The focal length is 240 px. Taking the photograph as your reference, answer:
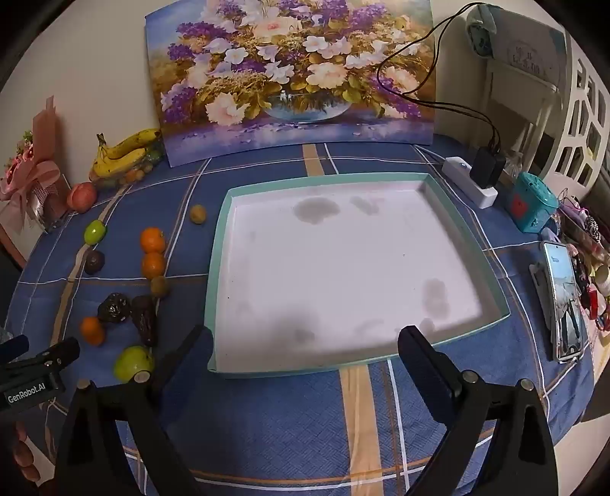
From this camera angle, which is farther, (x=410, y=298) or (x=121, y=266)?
(x=121, y=266)

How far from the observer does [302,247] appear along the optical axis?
0.264 meters

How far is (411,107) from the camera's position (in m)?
0.373

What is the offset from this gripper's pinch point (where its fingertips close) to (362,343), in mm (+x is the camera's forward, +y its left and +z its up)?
(68, -52, -37)

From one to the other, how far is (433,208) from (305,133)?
0.927 feet

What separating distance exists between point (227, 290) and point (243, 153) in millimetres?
312

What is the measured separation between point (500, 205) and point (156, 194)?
2.117 ft

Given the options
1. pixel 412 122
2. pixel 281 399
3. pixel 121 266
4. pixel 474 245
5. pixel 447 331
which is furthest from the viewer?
pixel 412 122

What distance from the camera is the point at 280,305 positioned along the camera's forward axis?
224 millimetres

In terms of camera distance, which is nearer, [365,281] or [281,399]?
[281,399]

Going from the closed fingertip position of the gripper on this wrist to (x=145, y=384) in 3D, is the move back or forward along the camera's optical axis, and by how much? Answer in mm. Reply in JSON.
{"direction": "back", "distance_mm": 71}

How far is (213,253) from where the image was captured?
23.2 cm

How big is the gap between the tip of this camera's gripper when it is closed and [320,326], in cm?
8.5

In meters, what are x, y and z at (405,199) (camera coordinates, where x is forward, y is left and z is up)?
(0.305, -0.146, 0.090)

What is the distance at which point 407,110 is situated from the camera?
0.379 meters

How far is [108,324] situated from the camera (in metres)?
0.213

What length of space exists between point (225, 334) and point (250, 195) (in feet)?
0.606

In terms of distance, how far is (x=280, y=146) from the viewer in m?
0.431

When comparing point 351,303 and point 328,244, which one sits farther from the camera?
point 328,244

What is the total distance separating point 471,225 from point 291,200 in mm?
265

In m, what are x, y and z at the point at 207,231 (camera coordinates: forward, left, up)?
(0.295, 0.129, 0.042)

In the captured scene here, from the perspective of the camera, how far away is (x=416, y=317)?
206mm

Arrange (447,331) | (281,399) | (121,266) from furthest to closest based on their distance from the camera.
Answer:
(121,266)
(447,331)
(281,399)

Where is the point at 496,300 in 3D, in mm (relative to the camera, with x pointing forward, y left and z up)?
(187, -209, -42)

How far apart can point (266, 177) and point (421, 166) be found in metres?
0.286

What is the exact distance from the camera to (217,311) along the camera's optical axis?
212 mm

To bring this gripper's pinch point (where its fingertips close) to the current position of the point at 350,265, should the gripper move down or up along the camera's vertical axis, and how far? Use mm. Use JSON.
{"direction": "up", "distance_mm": 33}
